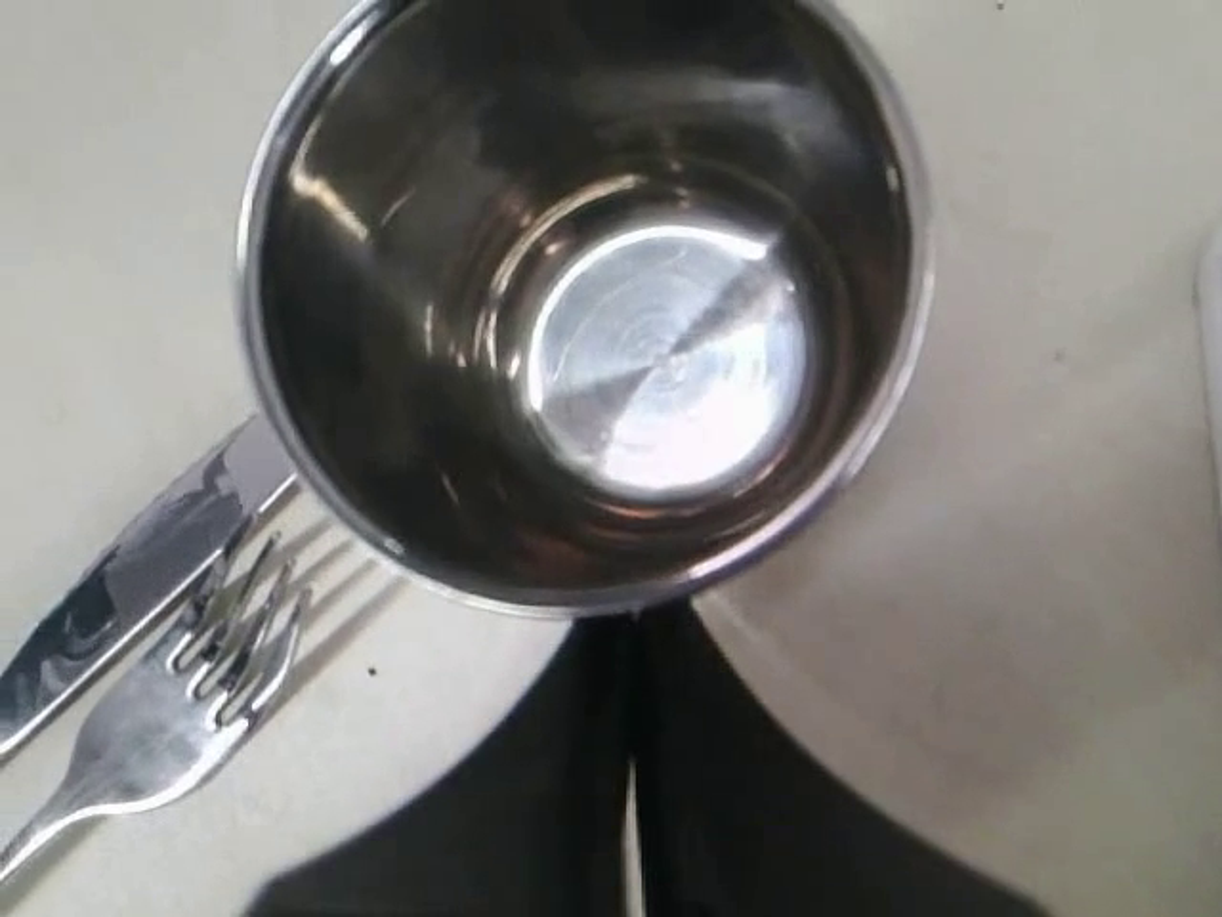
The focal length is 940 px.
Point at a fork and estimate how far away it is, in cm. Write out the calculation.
Position in the image: (184, 707)
Opposite edges: (113, 688), (214, 772)
Apparent span = √((214 - 113)² + (772 - 688)²) = 131 px
Physical span ≈ 2.6 cm
Depth = focal length · physical span / apparent span = 940 · 2.6 / 131 = 18.7 cm
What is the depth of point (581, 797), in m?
0.070
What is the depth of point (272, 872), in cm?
17.1
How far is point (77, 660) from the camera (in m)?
0.181
